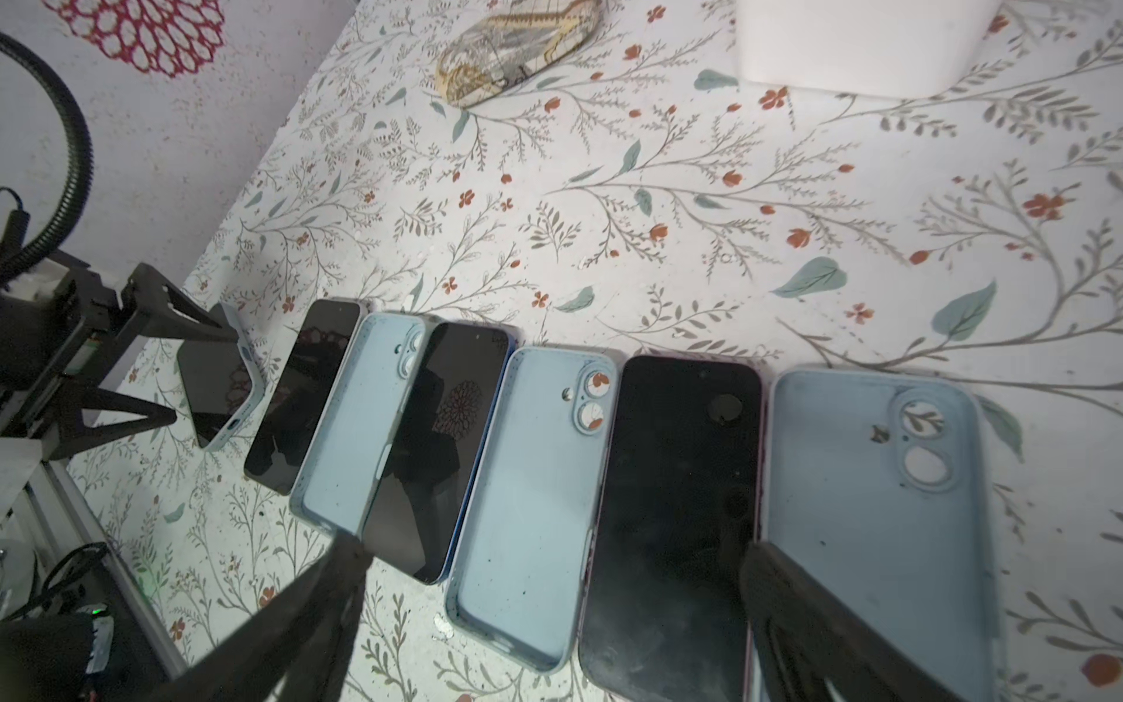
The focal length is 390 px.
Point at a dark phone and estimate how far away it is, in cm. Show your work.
Pixel: (664, 625)
Edge pixels: (598, 524), (752, 536)
Span in pixels = sqrt((752 - 598)**2 + (536 - 524)**2) = 154 px
Actual span ~ 7.0 cm
Depth = focal length * actual span / span in pixels = 390 * 7.0 / 154 = 17.7 cm
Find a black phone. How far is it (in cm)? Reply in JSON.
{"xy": [415, 515], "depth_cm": 23.9}
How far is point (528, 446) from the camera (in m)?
0.233
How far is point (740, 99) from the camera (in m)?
0.263
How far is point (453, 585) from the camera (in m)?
0.218
